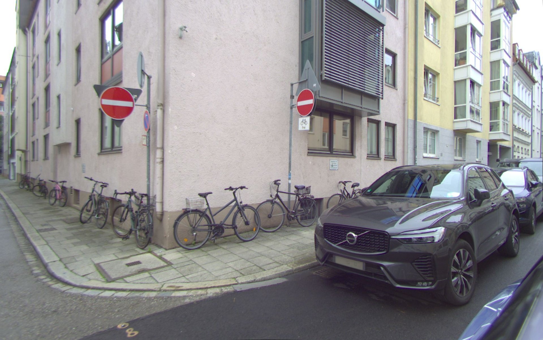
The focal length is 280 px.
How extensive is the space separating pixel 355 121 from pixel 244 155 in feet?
14.8

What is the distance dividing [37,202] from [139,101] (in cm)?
1010

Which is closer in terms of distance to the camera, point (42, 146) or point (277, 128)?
point (277, 128)

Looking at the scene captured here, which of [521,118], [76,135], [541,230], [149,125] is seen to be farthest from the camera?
[521,118]

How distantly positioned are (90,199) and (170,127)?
169 inches

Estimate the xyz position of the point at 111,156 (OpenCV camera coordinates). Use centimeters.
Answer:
(-428, -28, 769)

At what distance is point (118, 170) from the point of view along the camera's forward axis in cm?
726

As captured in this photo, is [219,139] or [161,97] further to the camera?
[219,139]

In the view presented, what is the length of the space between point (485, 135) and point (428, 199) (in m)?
19.1

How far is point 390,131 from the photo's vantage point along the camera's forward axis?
439 inches

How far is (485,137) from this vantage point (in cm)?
1833

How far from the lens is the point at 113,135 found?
780 centimetres

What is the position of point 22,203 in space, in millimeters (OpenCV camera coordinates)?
(-10603, 1534, 12112)

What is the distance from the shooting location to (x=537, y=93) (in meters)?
32.6

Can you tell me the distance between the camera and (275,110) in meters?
6.92

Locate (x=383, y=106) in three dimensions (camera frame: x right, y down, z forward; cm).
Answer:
(420, -211, 1020)

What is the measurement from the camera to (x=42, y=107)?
55.6ft

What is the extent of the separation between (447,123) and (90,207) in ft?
51.5

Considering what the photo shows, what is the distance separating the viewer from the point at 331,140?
837cm

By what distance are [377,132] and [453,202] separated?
23.2 ft

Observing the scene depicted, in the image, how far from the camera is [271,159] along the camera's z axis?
6839 millimetres

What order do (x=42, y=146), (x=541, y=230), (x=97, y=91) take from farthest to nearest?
(x=42, y=146)
(x=541, y=230)
(x=97, y=91)
